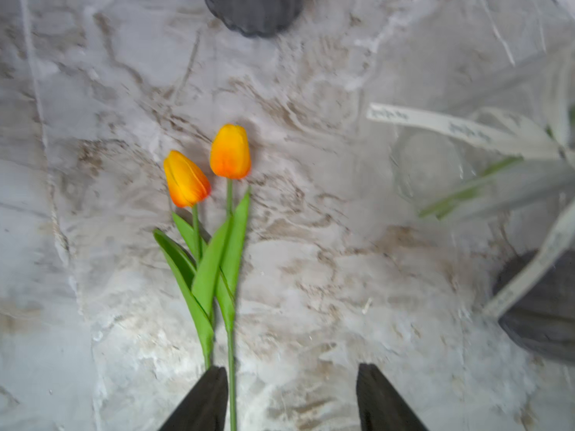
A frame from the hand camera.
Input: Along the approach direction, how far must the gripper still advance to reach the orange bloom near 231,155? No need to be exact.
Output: approx. 16 centimetres
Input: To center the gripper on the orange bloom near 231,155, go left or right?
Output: left
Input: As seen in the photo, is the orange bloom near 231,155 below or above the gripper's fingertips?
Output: above
